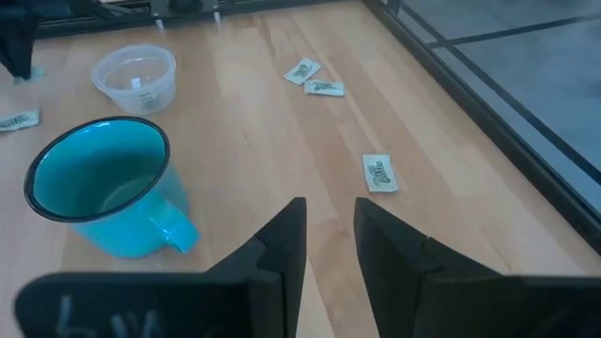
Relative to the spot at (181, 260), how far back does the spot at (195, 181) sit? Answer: about 5.9 cm
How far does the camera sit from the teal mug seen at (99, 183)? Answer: about 31.1 cm
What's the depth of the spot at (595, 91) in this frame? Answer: about 199.2 cm
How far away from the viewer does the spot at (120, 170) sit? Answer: about 32.2 cm
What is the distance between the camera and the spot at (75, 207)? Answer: about 28.2 cm
